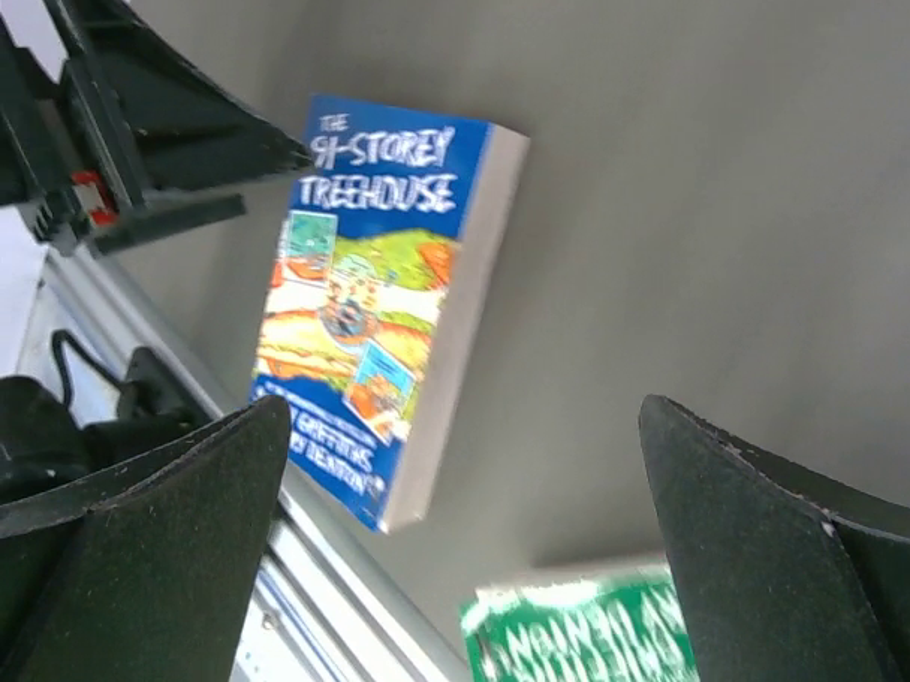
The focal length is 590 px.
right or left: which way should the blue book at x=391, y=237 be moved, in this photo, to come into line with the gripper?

right

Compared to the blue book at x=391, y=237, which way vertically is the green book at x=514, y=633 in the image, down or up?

down

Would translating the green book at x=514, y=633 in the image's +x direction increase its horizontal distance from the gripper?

Yes

